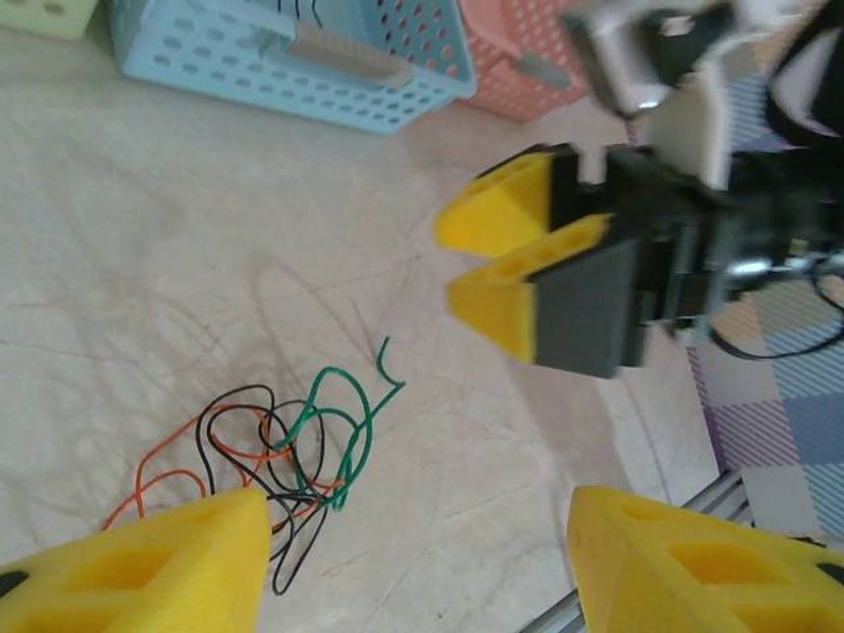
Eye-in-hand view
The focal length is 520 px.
Someone sees this photo reflected in a mirror. Which half, left or right, should they look at to find the part of the pale green basket at <57, 19>?

right

Which image half, left or right, should the arm drop a lid in so it shares a side with the part of the pale green basket at <57, 19>?

left

